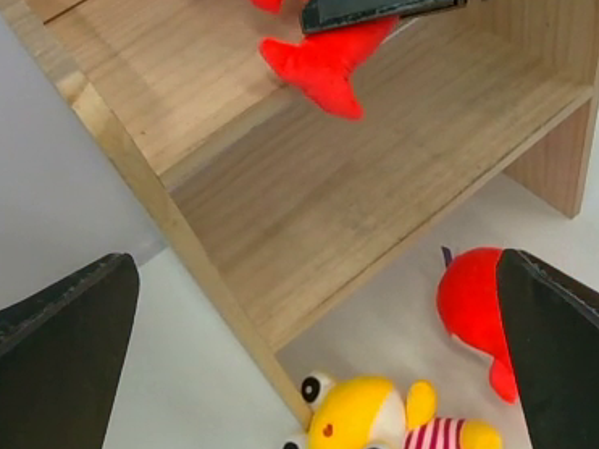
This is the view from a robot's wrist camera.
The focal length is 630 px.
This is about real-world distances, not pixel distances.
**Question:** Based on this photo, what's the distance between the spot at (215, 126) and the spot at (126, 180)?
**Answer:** It comes to 2.1in.

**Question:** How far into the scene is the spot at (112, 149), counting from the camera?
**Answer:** 11.9in from the camera.

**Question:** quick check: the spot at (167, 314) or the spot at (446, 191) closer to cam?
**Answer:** The spot at (446, 191) is nearer.

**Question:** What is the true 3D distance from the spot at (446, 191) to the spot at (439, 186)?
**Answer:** I get 0.3in.

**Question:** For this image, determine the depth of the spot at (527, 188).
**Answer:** The spot at (527, 188) sits about 30.2in away.

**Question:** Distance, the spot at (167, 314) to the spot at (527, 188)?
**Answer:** Around 18.5in, point to point.

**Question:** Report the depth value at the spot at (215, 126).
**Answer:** I'd estimate 13.1in.

